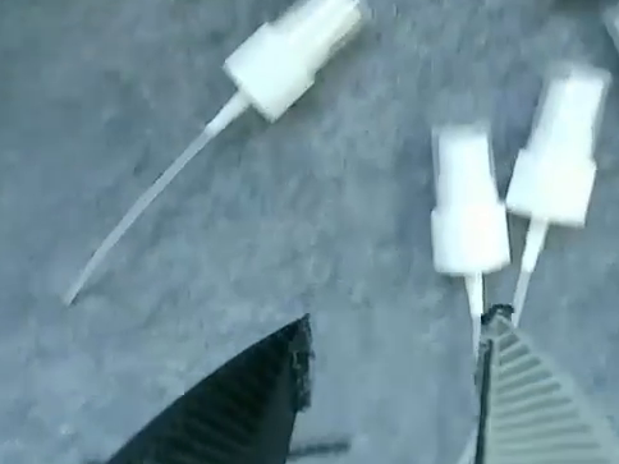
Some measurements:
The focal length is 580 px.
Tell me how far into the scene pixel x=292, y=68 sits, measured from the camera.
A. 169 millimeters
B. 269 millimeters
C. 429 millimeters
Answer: A.
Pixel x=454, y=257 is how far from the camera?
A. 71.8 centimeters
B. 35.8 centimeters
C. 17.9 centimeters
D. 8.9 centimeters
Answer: C.
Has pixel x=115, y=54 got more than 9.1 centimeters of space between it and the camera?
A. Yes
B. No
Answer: A.
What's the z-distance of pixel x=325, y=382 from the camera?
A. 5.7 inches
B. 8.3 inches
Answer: B.
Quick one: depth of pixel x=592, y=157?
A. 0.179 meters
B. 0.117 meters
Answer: A.
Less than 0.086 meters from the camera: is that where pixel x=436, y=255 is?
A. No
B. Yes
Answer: A.
